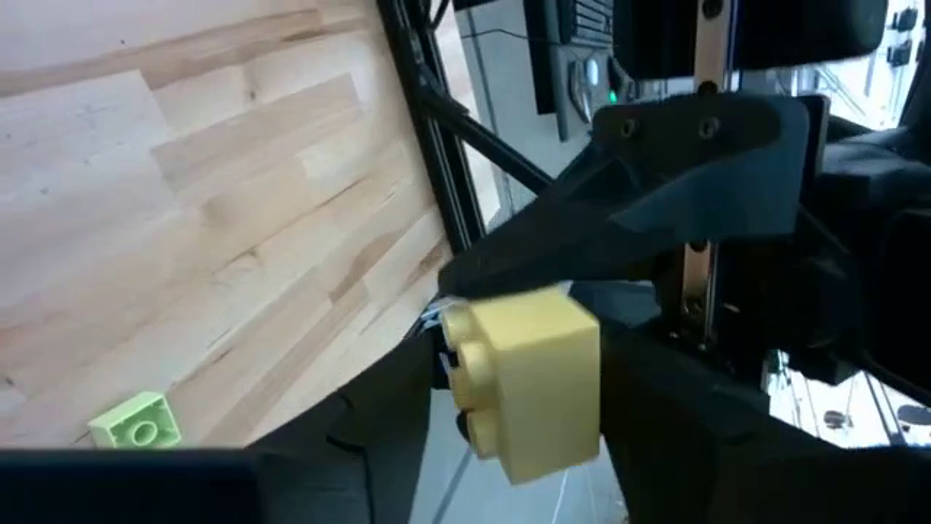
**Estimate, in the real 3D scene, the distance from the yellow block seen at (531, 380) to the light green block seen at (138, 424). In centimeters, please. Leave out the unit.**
27.3

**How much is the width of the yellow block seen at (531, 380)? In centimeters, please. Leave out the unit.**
2.7

